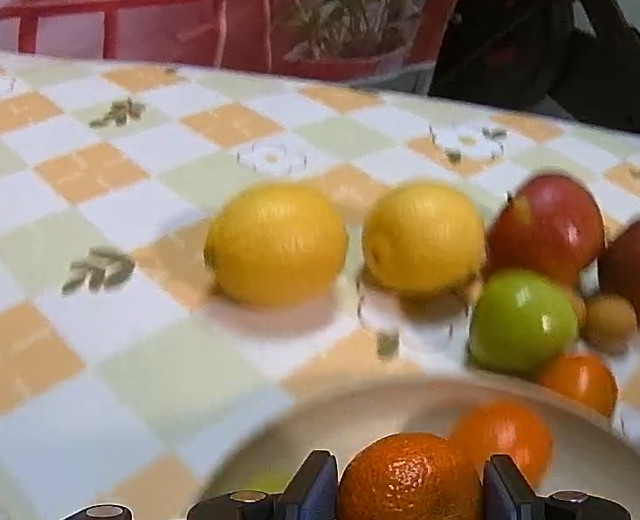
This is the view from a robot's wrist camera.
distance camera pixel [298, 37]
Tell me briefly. Roughly 1.10 m from the viewpoint.
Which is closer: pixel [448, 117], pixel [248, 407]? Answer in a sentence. Pixel [248, 407] is the nearer one.
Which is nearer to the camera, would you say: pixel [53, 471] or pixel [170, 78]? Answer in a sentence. Pixel [53, 471] sits closer.
